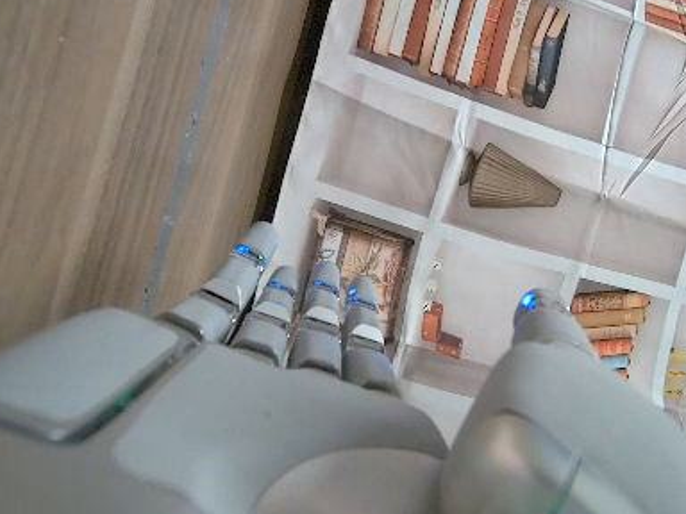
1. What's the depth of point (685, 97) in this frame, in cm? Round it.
Around 50 cm
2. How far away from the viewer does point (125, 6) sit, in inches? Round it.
Around 7 in
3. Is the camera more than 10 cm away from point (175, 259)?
Yes
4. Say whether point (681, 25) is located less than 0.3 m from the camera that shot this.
No
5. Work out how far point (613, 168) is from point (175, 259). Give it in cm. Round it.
Around 53 cm
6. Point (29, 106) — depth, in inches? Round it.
Around 6 in
